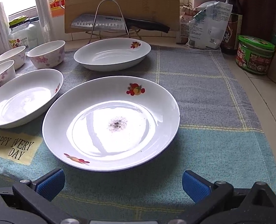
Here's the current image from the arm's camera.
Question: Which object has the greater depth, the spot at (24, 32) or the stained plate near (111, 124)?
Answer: The spot at (24, 32)

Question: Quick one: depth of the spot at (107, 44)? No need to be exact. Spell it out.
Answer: Four hundred seventy-three millimetres

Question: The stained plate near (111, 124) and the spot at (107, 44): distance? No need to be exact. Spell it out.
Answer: Three hundred four millimetres

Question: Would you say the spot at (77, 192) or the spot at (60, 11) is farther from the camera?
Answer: The spot at (60, 11)

